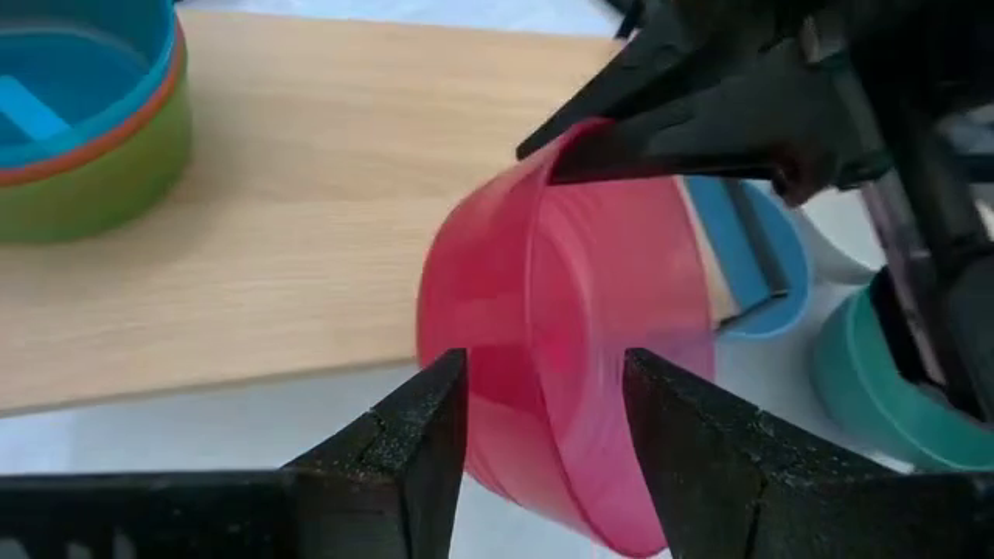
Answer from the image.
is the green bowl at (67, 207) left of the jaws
yes
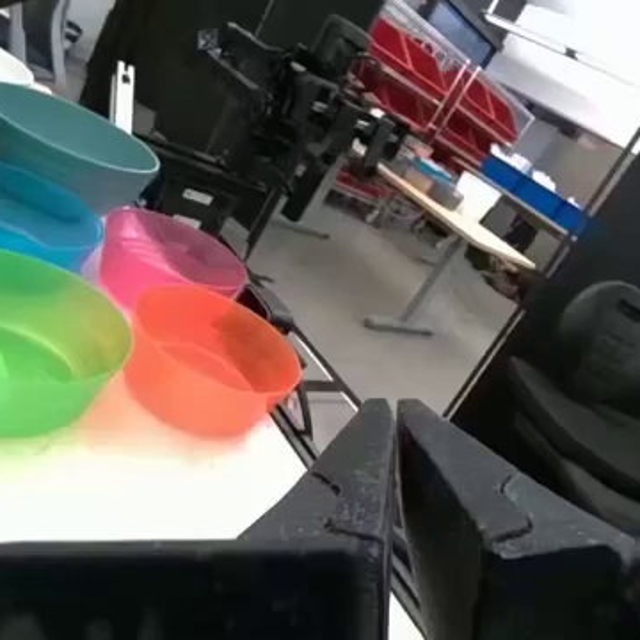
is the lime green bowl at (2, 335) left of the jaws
yes
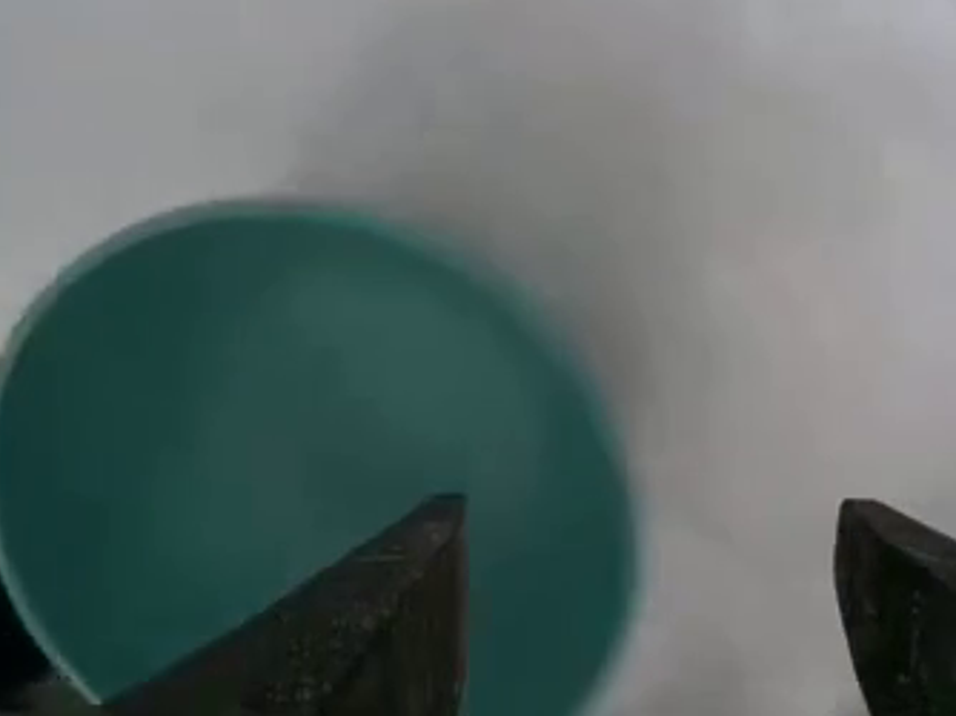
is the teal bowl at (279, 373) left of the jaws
yes
